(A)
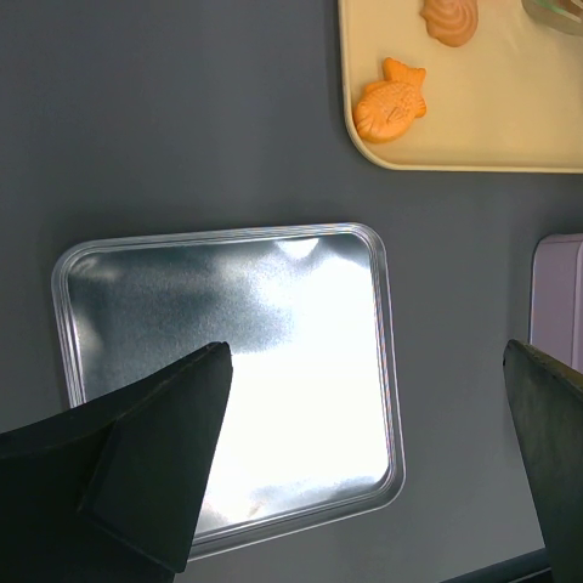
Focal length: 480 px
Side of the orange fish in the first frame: right.
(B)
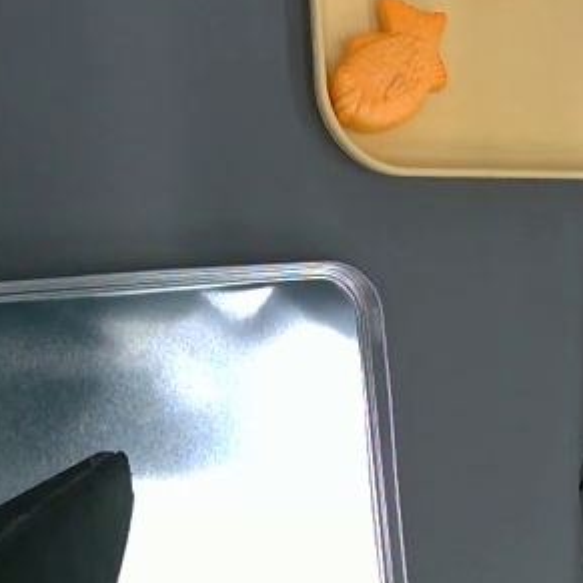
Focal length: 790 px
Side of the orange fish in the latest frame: right.
